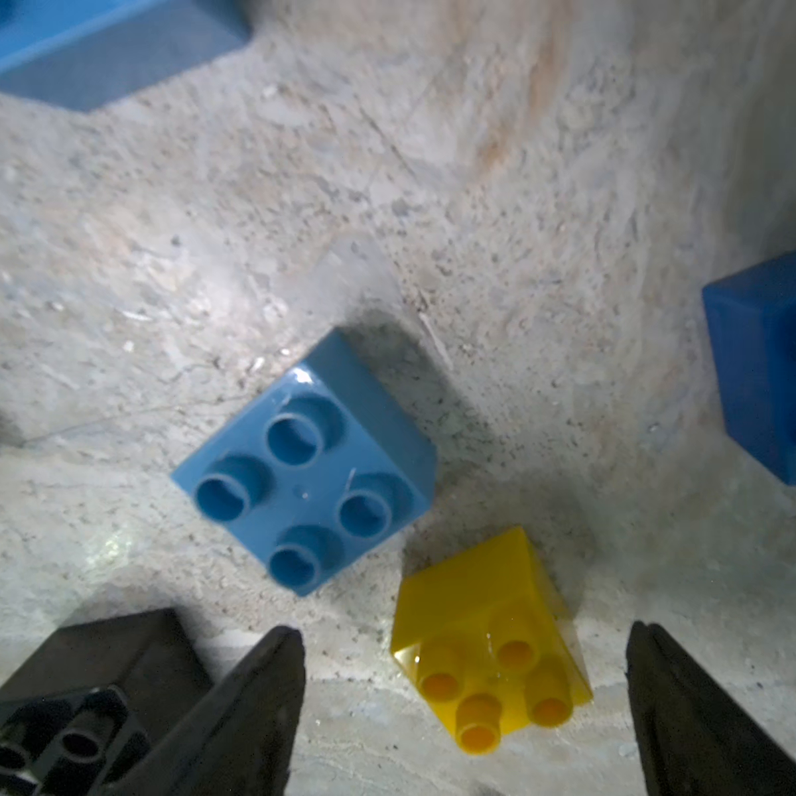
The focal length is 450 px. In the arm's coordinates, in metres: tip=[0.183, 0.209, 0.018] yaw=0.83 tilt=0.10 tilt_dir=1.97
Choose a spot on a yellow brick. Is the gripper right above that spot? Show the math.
Yellow brick: pixel (483, 628)
Spot straight below the gripper: (460, 648)
Offset right in the picture ≈ 0.004 m
Offset up in the picture ≈ 0.010 m
Picture right, in the arm's axes = (cos(yaw), sin(yaw)) = (cos(0.83), sin(0.83)) = (0.675, 0.738)
Picture up, in the arm's axes = (-sin(yaw), cos(yaw)) = (-0.738, 0.675)
Move = offset right · picture right + offset up · picture up = 0.004 · (0.675, 0.738) + 0.010 · (-0.738, 0.675) = (-0.005, 0.010) m
Target = tip + move = (0.183, 0.209) + (-0.005, 0.010) = (0.178, 0.219) m
Length of the move = √((-0.005)² + 0.010²) = 0.011 m
Lined up (within 0.02 m)? 0.011 < 0.02, so yes
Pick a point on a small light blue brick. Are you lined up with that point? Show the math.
Small light blue brick: pixel (315, 473)
Spot straight below the gripper: (460, 648)
Offset right in the picture ≈ -0.024 m
Offset up in the picture ≈ 0.043 m
Picture right, in the arm's axes = (cos(yaw), sin(yaw)) = (cos(0.83), sin(0.83)) = (0.675, 0.738)
Picture up, in the arm's axes = (-sin(yaw), cos(yaw)) = (-0.738, 0.675)
Move = offset right · picture right + offset up · picture up = -0.024 · (0.675, 0.738) + 0.043 · (-0.738, 0.675) = (-0.048, 0.011) m
Target = tip + move = (0.183, 0.209) + (-0.048, 0.011) = (0.135, 0.220) m
Length of the move = √((-0.048)² + 0.011²) = 0.049 m
Lined up (within 0.02 m)? 0.049 ≥ 0.02, so no
